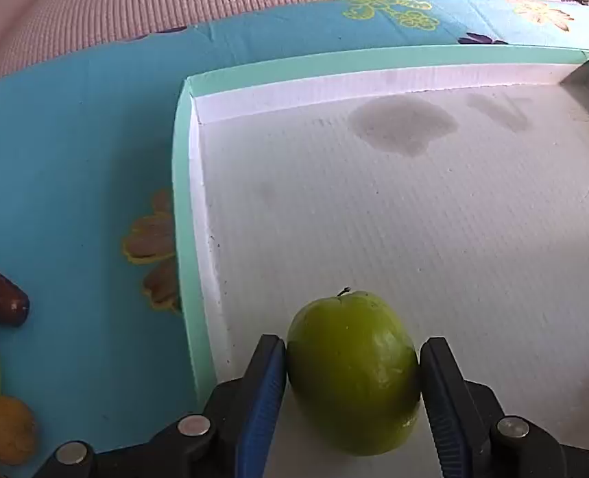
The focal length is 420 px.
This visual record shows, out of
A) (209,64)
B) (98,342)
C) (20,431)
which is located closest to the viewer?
(20,431)

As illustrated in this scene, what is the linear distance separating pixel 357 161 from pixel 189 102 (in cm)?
8.8

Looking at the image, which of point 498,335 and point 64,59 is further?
point 64,59

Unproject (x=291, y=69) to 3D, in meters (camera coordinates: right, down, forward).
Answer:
(-0.003, -0.089, 0.209)

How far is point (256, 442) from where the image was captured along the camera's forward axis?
0.08 meters

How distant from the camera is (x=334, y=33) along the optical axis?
0.28m

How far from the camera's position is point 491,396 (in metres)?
0.08

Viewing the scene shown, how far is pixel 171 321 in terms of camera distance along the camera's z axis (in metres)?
0.16

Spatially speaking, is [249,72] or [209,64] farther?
[209,64]

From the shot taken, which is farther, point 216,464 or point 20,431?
point 20,431

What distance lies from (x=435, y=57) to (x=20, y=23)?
0.47m

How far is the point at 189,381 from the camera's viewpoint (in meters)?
0.14

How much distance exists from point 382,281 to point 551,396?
0.08m

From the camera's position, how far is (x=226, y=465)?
2.83 inches

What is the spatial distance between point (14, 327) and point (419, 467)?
0.17 metres

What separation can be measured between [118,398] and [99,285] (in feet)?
0.17

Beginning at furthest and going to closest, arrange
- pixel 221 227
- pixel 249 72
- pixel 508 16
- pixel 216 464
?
pixel 508 16 → pixel 249 72 → pixel 221 227 → pixel 216 464

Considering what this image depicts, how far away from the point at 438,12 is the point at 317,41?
0.12 metres

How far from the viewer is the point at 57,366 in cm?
14.7

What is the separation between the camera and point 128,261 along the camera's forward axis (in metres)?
0.18

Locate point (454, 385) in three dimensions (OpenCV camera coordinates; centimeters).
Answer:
(3.6, 3.4, 8.8)

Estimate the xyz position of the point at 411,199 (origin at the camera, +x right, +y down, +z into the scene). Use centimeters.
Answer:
(5.3, -1.8, 18.6)

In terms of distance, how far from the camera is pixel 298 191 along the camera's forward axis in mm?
191
